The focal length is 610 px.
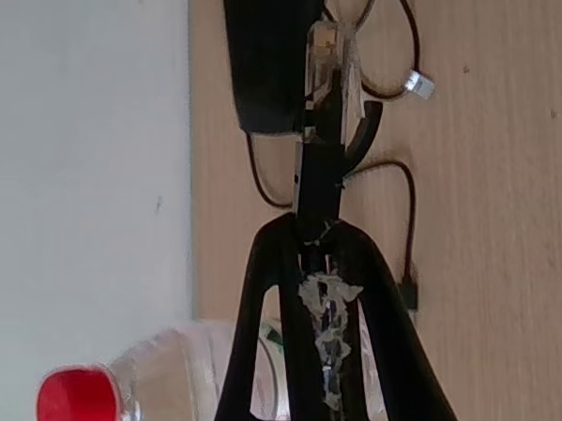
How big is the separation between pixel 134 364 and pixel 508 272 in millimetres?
216

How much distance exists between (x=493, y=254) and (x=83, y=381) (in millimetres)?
241

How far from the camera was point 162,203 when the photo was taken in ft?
1.740

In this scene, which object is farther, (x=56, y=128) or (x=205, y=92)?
(x=205, y=92)

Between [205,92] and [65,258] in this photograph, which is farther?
[205,92]

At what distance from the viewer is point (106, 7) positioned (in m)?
0.523

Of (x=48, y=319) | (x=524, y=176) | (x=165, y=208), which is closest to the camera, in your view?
(x=524, y=176)

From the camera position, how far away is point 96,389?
234mm

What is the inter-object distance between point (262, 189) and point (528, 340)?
0.240 metres

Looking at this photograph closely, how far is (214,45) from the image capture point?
57.2cm

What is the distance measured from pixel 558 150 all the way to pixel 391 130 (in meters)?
0.112

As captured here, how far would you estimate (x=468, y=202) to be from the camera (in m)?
0.372

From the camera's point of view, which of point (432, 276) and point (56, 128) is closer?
point (432, 276)

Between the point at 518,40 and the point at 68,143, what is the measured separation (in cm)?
32.8

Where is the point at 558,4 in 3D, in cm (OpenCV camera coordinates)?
(15.5, -11.5, 35.4)

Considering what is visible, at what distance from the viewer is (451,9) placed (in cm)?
40.1

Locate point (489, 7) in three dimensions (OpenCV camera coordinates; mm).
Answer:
(126, -122, 383)

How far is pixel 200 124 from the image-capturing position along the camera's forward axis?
0.565m

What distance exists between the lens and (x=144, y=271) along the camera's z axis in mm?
505

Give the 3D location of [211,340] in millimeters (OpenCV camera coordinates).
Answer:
(-34, 63, 286)

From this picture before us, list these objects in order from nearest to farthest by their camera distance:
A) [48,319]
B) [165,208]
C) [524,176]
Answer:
[524,176] → [48,319] → [165,208]

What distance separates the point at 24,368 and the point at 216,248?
185mm

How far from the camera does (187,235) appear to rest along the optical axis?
545mm
